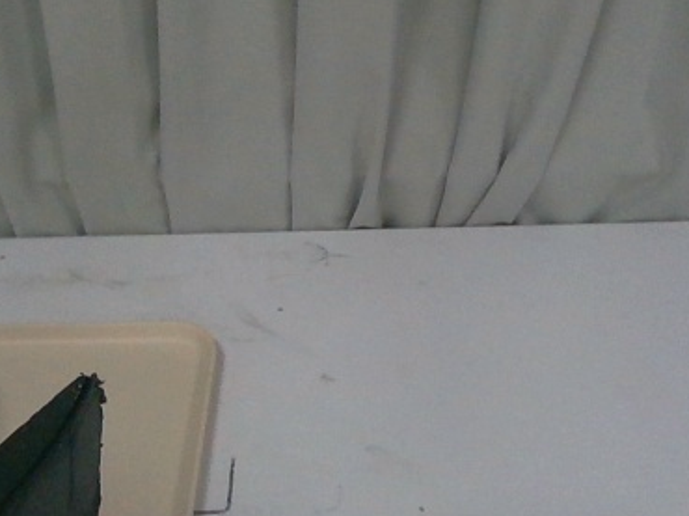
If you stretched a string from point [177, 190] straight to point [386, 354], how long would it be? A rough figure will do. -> 22 cm.
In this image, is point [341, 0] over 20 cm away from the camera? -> Yes.
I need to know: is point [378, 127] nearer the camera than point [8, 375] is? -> No.
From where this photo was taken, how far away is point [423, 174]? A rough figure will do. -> 60 cm.
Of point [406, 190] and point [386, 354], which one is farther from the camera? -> Point [406, 190].
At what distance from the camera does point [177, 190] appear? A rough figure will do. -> 58 cm.
